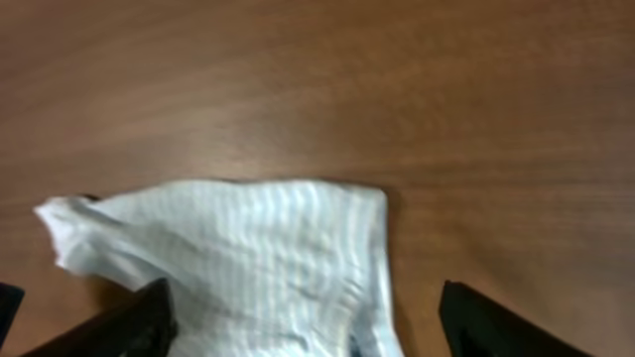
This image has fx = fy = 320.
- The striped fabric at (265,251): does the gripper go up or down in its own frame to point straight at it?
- Down
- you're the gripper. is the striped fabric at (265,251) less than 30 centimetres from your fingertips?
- Yes
